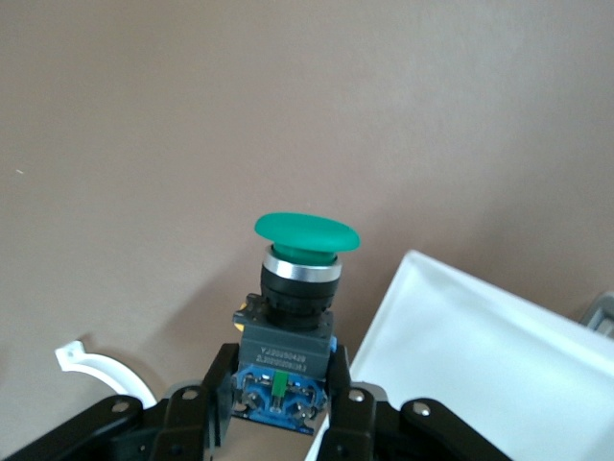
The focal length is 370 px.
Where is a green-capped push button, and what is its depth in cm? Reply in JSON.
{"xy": [305, 239], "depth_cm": 13.3}
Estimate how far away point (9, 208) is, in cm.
41.5
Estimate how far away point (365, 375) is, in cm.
24.4
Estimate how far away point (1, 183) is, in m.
0.412
